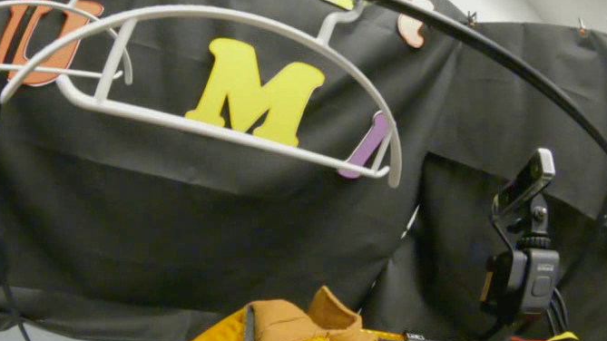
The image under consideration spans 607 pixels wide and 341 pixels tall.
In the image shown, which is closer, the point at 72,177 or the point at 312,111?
the point at 72,177

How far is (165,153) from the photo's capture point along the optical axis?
633mm

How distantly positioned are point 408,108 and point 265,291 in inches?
33.45

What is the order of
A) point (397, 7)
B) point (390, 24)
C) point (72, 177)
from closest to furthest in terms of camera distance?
point (397, 7) → point (72, 177) → point (390, 24)

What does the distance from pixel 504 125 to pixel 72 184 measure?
3.868 ft

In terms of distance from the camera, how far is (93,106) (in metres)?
0.115

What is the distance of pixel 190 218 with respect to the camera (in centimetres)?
71.0

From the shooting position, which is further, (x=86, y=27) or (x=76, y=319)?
(x=76, y=319)

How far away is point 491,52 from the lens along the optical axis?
0.610 feet

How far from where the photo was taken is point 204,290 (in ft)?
2.640

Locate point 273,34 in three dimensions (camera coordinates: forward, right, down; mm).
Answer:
(699, -69, -412)

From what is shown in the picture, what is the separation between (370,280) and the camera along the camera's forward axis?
103.8 centimetres

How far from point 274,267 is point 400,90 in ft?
2.519

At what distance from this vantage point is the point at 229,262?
0.801 metres

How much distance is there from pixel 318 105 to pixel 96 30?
0.742 meters

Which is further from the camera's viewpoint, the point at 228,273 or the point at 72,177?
the point at 228,273

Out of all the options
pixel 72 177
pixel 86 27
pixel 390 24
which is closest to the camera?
pixel 86 27

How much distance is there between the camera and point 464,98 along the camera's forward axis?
0.850m

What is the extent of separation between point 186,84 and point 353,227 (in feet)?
2.291

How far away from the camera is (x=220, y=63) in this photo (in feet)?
2.178

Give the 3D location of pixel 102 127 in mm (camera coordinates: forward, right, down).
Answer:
(556, -466, -121)

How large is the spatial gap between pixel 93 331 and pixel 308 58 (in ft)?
4.151

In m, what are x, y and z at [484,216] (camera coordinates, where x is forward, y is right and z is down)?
(0.733, 0.539, 0.144)
